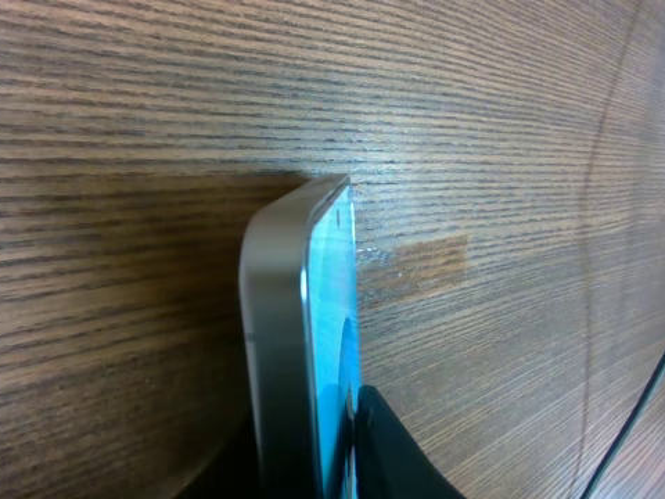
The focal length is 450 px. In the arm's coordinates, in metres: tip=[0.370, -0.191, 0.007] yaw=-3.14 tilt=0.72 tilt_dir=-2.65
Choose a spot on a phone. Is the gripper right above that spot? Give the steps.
Phone: at (299, 247)
Spot straight below the gripper: (267, 375)
Offset right in the picture ≈ -0.022 m (measured parallel to the ground, though from here the point appears right of the landing spot)
Offset up in the picture ≈ 0.039 m
Picture right, in the arm's axes = (cos(yaw), sin(yaw)) = (cos(-3.14), sin(-3.14)) = (-1.000, -0.002)
Picture up, in the arm's axes = (-sin(yaw), cos(yaw)) = (0.002, -1.000)
Move = offset right · picture right + offset up · picture up = -0.022 · (-1.000, -0.002) + 0.039 · (0.002, -1.000) = (0.022, -0.039) m
Goal = tip + move = (0.370, -0.191) + (0.022, -0.039) = (0.392, -0.230) m
Distance to move = √(0.022² + (-0.039)²) = 0.045 m
Lined up (within 0.02 m)? 0.045 ≥ 0.02, so no
